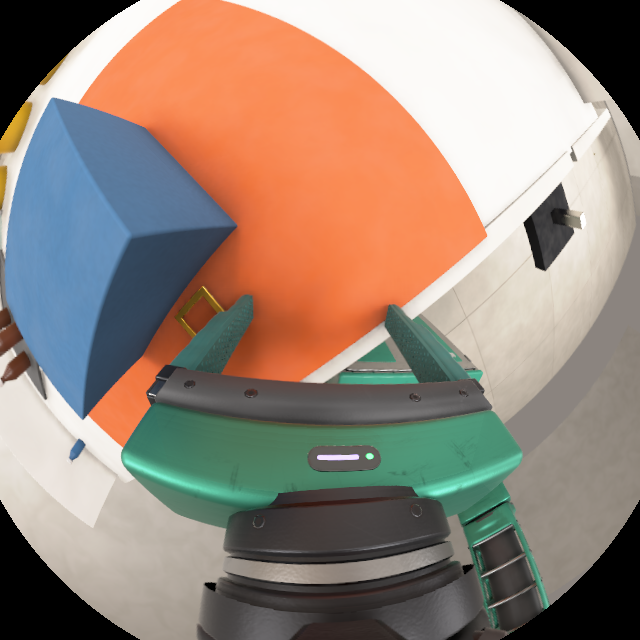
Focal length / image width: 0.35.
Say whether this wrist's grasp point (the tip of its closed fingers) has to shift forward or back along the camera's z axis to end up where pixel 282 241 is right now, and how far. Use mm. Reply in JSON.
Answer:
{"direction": "back", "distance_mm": 26}

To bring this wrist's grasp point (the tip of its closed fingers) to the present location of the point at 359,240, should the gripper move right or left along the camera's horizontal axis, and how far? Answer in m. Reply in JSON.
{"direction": "right", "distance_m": 0.034}

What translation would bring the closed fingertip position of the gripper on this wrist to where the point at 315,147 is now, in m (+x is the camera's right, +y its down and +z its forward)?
(-0.005, -0.137, -0.060)

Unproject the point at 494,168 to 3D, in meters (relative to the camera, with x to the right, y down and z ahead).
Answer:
(0.200, -0.173, 0.154)

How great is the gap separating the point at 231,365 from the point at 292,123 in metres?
0.253

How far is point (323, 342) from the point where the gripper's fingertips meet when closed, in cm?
3.5

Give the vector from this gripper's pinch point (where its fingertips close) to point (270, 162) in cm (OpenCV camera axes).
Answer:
(-4.3, -12.6, -5.6)

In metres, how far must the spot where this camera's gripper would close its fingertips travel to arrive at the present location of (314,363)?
0.061

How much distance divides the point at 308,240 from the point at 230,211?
0.248ft

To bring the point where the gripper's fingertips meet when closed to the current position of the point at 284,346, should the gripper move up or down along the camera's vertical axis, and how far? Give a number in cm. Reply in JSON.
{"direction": "down", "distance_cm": 3.6}

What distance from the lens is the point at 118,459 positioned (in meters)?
0.427

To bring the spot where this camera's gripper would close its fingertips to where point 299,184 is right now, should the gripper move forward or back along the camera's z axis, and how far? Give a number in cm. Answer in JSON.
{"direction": "back", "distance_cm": 4.6}

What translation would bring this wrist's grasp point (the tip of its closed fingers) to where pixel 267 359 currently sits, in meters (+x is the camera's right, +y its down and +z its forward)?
(-0.057, 0.051, 0.022)

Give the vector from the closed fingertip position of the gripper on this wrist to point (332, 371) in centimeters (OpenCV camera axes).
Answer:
(1.4, 6.8, 4.0)

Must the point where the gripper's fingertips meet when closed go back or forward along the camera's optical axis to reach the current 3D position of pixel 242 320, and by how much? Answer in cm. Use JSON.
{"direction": "back", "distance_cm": 3.9}

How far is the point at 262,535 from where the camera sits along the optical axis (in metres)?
0.027

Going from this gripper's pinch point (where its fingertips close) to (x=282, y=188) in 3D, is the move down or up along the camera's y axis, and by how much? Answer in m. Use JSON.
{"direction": "up", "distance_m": 0.103}

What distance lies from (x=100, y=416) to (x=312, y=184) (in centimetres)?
64.0

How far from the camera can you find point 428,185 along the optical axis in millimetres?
160

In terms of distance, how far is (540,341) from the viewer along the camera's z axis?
1.396 m
